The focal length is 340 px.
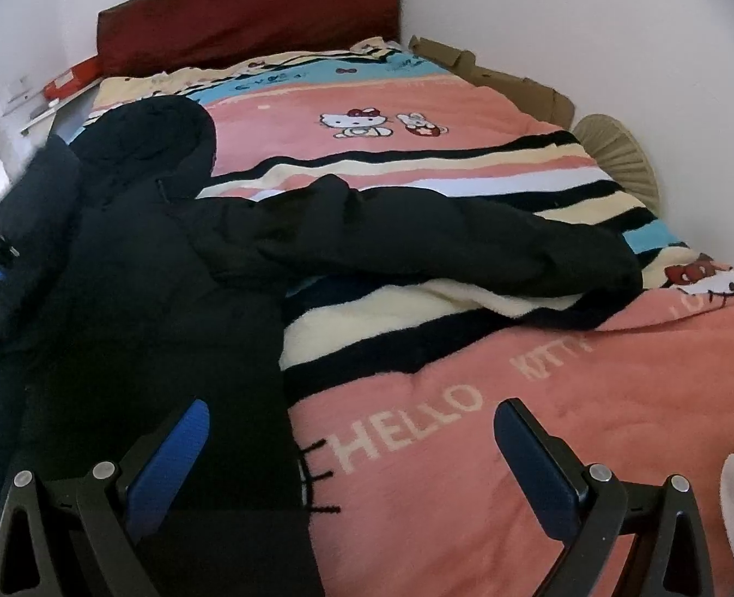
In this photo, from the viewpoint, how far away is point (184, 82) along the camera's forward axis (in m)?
1.06

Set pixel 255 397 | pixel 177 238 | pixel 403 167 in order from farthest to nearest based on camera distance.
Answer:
pixel 403 167
pixel 177 238
pixel 255 397

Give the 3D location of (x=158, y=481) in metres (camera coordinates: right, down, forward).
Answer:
(-0.054, 0.048, 0.066)

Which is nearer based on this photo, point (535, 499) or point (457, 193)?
point (535, 499)

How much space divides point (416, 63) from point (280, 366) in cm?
119.3

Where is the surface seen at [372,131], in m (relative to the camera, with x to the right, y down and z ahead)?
(0.015, -0.339, 0.626)

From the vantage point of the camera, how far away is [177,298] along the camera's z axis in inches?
10.92

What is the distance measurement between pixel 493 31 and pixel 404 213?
93.3 centimetres

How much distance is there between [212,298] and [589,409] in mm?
328

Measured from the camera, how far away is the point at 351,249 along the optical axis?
0.27m

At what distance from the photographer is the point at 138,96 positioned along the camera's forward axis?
1.02m

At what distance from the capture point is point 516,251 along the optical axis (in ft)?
0.94

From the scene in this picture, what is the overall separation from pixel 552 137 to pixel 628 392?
523 mm

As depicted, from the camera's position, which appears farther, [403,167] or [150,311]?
[403,167]

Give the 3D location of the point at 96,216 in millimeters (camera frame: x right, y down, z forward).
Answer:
(-391, -121, 359)

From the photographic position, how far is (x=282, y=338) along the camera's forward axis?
25.8 cm

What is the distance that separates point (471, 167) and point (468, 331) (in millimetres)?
347

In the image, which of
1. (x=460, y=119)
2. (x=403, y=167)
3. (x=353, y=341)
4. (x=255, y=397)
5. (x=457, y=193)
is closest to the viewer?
(x=255, y=397)

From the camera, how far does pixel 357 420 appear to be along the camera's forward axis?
202 mm

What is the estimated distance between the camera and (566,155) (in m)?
0.49

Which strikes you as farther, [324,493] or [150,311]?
[150,311]

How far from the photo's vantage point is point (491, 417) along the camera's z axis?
0.21 meters

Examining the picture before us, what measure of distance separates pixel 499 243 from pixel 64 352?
1.405ft
